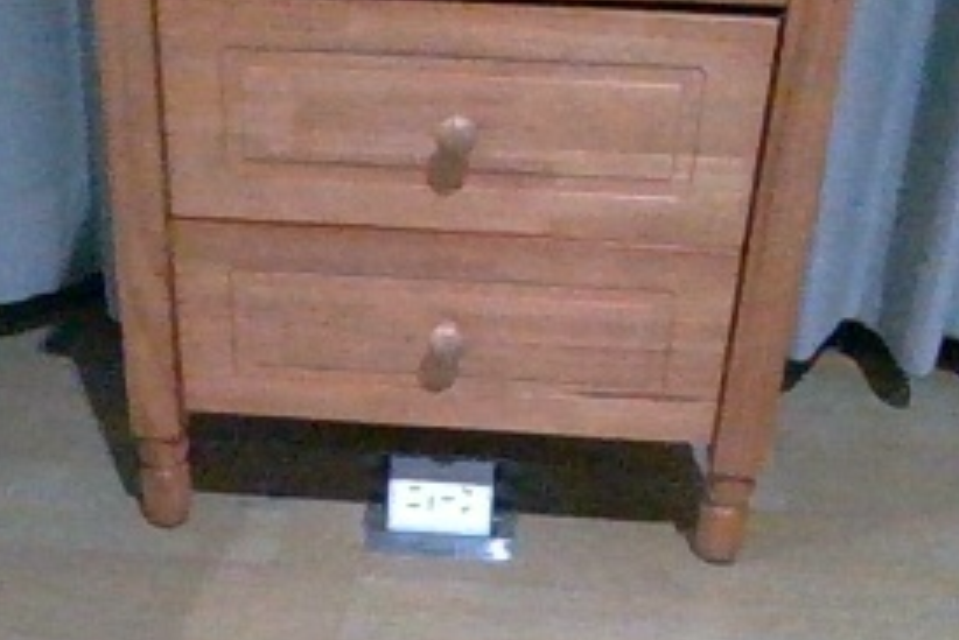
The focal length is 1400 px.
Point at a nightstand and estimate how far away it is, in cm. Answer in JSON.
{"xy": [470, 71], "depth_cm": 84.9}
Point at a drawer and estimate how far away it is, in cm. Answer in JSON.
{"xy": [323, 113], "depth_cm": 87.0}
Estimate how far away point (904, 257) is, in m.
1.21
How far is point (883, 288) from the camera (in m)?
1.25
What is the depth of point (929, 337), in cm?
121.9
